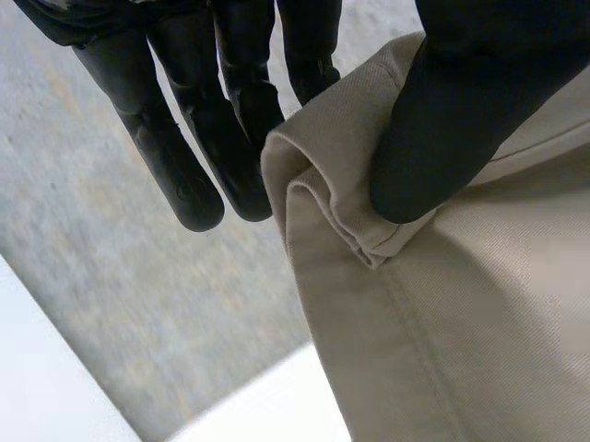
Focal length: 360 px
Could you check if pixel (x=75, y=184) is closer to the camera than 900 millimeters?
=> Yep
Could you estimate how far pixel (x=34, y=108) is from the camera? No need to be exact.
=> About 581 millimeters
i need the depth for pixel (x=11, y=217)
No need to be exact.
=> About 588 millimeters
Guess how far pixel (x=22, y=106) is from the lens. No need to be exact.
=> About 578 millimeters
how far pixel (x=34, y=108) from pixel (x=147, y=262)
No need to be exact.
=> About 308 millimeters
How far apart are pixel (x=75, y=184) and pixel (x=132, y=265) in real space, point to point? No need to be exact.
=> About 164 millimeters
